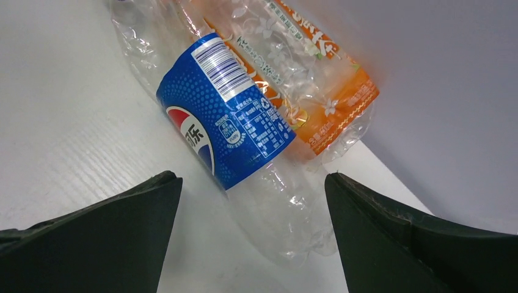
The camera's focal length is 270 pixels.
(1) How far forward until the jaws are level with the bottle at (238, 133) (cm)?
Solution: 1.5 cm
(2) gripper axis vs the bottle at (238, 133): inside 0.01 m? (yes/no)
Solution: no
